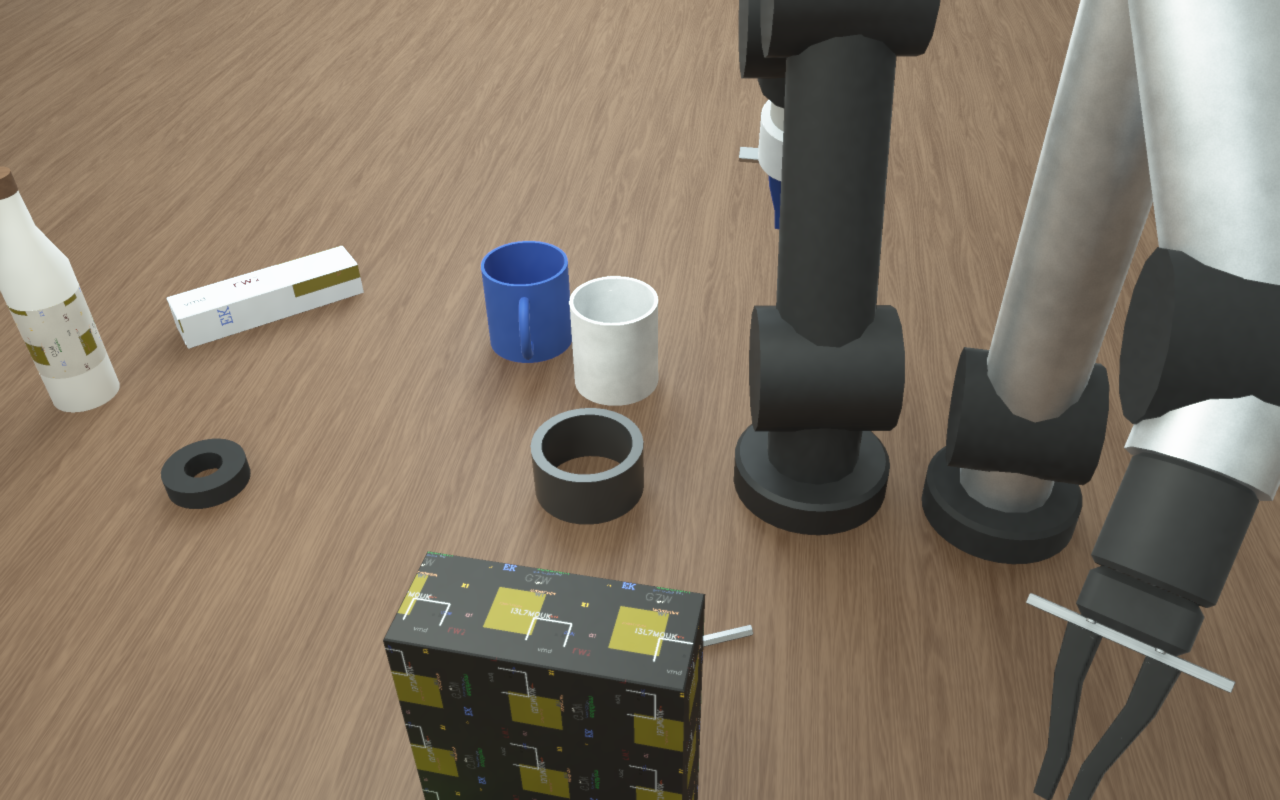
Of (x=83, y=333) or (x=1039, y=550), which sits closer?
(x=1039, y=550)

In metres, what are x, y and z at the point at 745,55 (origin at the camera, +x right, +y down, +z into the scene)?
(0.081, -0.266, 0.806)

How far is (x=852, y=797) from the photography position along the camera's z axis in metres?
0.670

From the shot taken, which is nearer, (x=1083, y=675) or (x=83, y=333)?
(x=1083, y=675)

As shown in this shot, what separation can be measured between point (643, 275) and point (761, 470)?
37.4 cm

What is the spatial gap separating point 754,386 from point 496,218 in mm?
562

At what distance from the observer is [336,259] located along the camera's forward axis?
1129 mm

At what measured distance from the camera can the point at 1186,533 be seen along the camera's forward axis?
1.660ft

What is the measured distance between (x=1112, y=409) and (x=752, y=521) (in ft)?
1.223

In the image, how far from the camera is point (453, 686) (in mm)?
523

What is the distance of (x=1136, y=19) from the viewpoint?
1.752ft

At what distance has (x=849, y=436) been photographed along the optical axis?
2.704ft

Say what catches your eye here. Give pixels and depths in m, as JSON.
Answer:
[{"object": "mug", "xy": [615, 348], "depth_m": 0.944}]

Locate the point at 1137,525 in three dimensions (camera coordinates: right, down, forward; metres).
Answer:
(0.247, 0.062, 0.519)

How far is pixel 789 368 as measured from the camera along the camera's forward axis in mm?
772

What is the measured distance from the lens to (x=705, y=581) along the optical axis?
814 millimetres

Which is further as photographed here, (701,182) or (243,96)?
(243,96)

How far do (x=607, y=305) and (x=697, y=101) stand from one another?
0.645m
